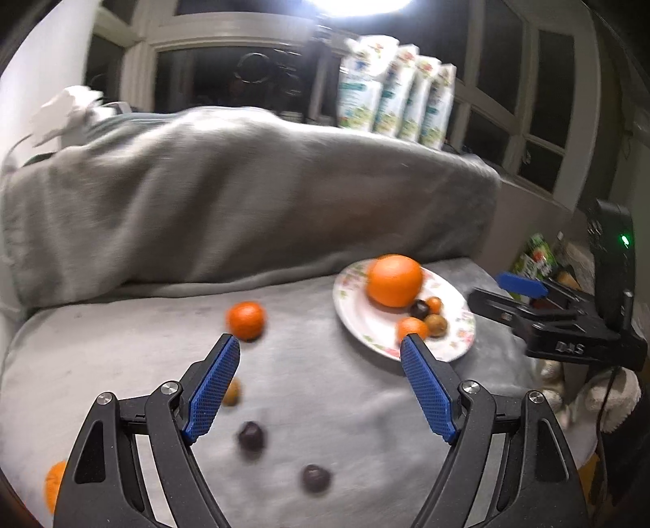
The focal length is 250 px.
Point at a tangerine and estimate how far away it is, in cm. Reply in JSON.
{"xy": [396, 277], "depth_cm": 27.7}
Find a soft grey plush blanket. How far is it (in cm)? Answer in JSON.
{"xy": [231, 198], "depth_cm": 24.9}
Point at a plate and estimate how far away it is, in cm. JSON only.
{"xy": [369, 321], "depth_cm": 28.1}
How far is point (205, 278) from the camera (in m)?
0.29
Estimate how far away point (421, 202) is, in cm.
34.2
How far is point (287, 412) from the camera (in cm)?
18.7
